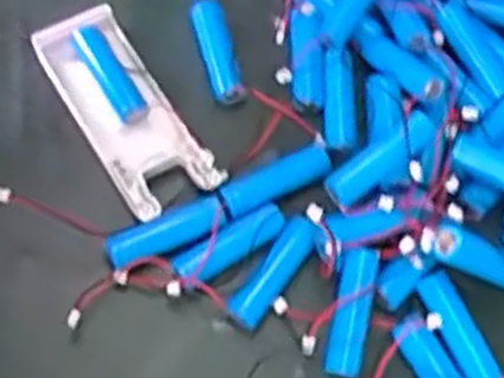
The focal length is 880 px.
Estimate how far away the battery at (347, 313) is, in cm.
34.8
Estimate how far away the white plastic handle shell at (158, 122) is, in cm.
38.9
